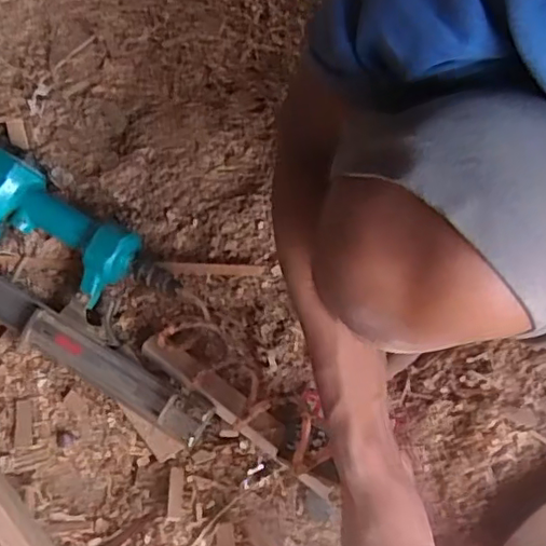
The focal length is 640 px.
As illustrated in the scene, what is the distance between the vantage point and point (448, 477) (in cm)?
58.3

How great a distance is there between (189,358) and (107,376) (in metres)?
0.077

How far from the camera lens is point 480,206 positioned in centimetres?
22.5

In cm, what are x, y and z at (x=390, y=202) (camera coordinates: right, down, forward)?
(4.4, -2.7, 24.1)

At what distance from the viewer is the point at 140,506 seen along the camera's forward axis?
22.88 inches

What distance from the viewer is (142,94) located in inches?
30.66

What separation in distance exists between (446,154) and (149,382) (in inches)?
16.71

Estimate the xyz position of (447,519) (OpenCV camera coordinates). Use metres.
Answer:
(0.155, 0.219, 0.569)

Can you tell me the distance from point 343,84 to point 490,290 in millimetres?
148

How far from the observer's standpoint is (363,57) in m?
0.306

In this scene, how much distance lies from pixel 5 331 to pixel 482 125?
54.3 cm

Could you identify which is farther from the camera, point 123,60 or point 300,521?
point 123,60

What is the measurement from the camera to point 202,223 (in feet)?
2.284

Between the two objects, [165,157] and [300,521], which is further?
[165,157]

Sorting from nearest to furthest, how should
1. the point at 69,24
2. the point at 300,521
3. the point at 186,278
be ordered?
the point at 300,521 < the point at 186,278 < the point at 69,24

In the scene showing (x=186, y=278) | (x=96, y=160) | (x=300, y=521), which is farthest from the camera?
(x=96, y=160)

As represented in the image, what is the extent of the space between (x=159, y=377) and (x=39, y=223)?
205 millimetres

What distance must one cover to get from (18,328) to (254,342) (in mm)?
236

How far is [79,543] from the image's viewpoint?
0.569m

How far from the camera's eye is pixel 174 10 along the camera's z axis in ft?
2.753

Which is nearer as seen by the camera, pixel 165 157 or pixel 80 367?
pixel 80 367

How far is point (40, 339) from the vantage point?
1.998 ft

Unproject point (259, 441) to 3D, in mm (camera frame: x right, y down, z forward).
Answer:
(-12, 151, 572)
